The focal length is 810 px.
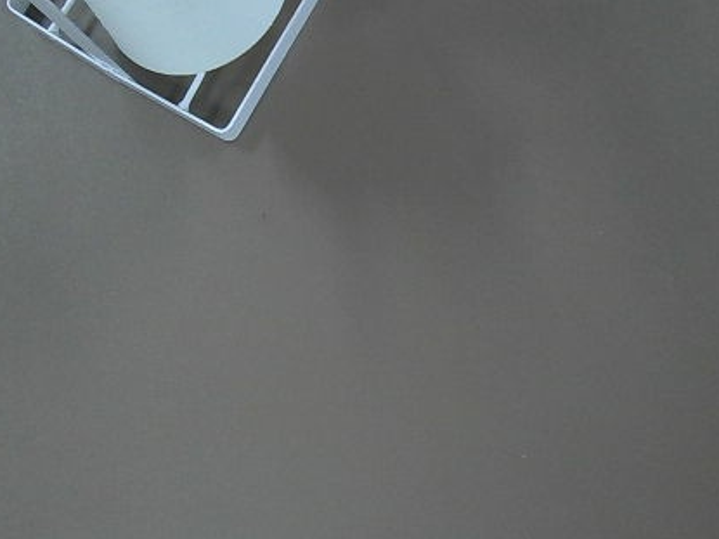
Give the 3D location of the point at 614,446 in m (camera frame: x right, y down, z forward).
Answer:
(0.110, 0.077, 0.350)

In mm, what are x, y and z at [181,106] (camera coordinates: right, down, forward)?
(-84, -76, 380)

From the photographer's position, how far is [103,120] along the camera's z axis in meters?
0.392

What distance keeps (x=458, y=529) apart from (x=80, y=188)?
9.38 inches

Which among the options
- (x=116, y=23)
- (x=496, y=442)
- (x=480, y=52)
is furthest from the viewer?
(x=480, y=52)

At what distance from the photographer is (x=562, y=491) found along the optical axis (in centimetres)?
34.9

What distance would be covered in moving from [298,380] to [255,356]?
0.91 inches

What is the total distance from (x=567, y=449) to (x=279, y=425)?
12.8 centimetres

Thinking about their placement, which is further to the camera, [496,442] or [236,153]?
[236,153]

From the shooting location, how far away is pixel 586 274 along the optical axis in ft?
1.183

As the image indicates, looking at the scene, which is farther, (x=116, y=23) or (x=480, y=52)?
(x=480, y=52)

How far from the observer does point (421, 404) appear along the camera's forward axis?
36.0cm

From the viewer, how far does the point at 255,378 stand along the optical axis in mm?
369

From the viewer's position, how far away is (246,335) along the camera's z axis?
1.219 ft

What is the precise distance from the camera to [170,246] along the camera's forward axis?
14.99 inches

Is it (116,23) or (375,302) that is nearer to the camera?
(116,23)

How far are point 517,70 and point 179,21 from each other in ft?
0.545

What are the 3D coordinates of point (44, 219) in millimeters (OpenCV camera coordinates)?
(-153, -24, 389)

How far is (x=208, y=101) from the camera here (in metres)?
0.387

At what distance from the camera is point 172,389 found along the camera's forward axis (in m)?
0.372

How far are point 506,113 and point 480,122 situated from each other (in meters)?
0.012

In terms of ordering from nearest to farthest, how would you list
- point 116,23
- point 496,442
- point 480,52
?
point 116,23, point 496,442, point 480,52

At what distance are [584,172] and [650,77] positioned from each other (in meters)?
0.053
